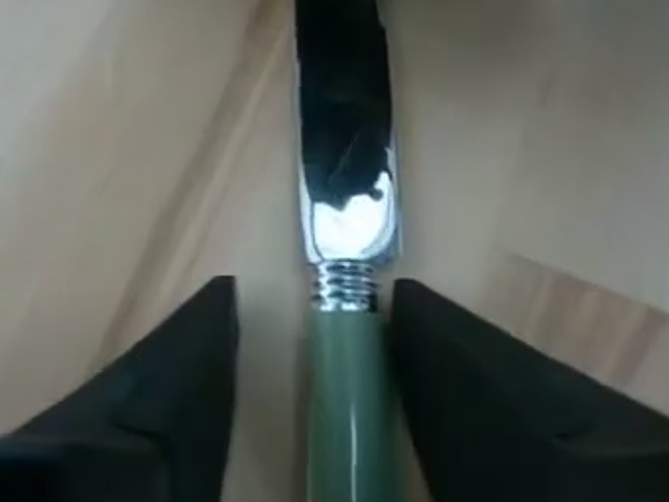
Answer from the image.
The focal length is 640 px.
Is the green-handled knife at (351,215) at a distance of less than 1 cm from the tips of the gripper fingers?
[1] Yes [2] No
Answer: 2
